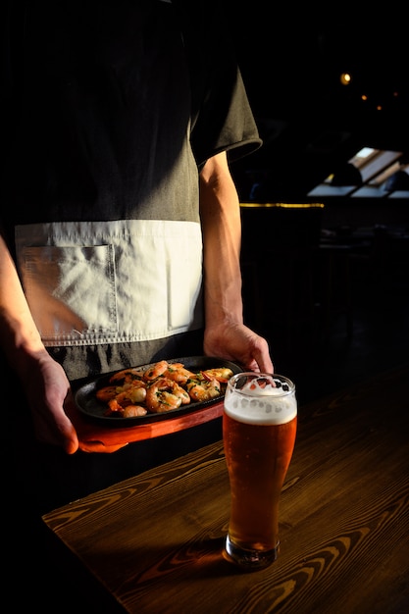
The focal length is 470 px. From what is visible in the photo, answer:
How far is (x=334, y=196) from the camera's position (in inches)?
525

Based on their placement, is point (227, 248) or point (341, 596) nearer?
point (341, 596)

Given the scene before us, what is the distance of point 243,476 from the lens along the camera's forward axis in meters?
0.73

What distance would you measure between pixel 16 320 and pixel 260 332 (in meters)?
4.76

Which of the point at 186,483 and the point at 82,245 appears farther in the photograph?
the point at 82,245

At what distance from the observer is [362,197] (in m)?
14.0

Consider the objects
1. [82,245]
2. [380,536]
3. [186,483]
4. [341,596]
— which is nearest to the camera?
[341,596]

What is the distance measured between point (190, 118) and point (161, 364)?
755mm

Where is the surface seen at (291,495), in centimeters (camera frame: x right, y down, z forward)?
(16, 34, 86)

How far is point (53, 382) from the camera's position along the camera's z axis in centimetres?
96

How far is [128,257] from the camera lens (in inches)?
49.1

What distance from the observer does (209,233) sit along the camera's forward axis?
60.6 inches

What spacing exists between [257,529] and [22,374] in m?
0.64

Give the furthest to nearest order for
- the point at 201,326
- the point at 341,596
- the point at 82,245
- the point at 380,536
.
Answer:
the point at 201,326 → the point at 82,245 → the point at 380,536 → the point at 341,596

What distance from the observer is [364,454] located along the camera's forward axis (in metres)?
1.01

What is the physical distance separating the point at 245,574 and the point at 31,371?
0.61 metres

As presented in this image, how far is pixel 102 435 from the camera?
93 centimetres

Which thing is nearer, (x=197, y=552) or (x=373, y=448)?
(x=197, y=552)

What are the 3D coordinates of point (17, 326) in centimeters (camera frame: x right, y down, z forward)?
(-44, 4, 110)

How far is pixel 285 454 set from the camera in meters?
0.73

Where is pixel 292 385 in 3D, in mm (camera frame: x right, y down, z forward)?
(140, 125, 753)

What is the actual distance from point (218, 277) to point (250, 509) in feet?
2.85

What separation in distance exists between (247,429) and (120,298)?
66 cm
